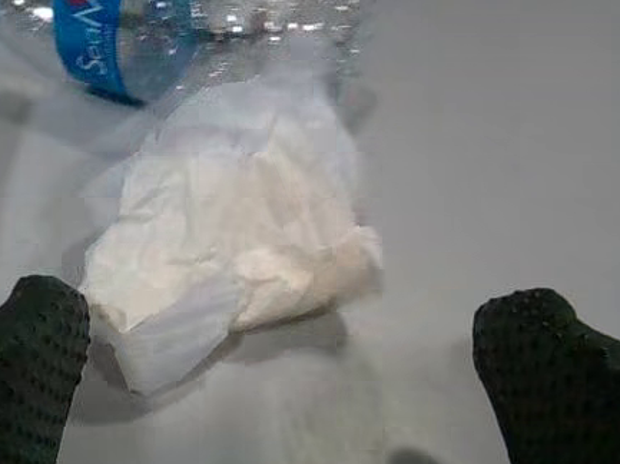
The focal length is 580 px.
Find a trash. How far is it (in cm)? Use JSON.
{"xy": [236, 234], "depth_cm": 11.8}
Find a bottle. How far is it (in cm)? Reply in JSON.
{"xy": [145, 15], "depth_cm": 16.7}
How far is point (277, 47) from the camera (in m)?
0.16
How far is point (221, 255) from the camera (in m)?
0.12
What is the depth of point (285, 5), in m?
0.16
